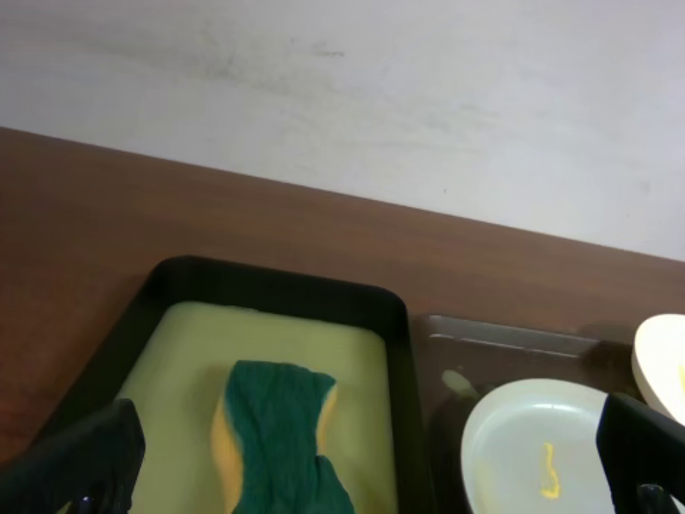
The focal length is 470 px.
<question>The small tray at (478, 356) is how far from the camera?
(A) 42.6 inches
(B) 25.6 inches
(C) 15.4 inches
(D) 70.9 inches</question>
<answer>(C)</answer>
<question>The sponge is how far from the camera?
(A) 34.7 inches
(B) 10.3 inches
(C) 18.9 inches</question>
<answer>(B)</answer>
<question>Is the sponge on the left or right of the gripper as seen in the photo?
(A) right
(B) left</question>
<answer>(B)</answer>
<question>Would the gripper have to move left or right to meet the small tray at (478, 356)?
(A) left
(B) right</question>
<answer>(B)</answer>
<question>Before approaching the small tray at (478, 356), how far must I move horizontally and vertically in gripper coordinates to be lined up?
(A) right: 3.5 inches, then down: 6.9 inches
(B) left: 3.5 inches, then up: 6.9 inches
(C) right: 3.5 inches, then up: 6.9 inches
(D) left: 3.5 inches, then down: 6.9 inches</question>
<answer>(A)</answer>
